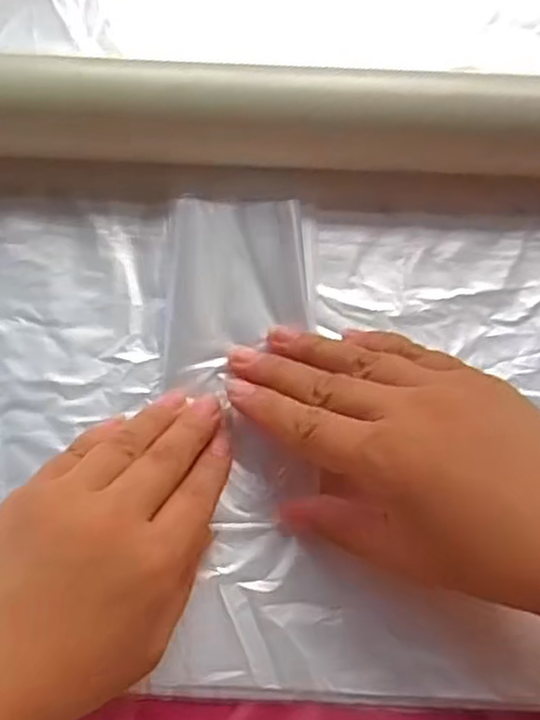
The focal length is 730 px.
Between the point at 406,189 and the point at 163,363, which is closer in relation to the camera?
the point at 163,363

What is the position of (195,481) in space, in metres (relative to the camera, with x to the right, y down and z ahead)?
(-0.028, 0.046, 0.268)

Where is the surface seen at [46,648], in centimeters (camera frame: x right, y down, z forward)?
(-6.8, 8.8, 20.6)

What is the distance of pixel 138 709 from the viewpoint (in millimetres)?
269

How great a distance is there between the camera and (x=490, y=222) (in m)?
0.341

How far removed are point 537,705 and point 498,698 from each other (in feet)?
0.047

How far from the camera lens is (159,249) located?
1.010 ft

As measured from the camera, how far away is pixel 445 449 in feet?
0.810

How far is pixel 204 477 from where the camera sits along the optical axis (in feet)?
0.894

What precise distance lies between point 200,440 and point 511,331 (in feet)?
0.465

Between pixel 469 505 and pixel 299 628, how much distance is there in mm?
88

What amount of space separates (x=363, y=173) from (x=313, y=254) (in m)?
0.041

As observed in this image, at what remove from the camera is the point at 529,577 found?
0.794 feet

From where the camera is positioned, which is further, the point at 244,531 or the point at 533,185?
the point at 533,185

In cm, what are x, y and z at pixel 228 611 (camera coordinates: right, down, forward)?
(-1.7, 10.0, 28.0)

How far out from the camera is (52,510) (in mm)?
229

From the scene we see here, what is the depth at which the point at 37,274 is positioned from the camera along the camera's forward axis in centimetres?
30.5

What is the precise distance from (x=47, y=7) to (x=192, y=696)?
0.994 ft

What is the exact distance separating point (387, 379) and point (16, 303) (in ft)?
0.508

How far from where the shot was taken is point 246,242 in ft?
1.023
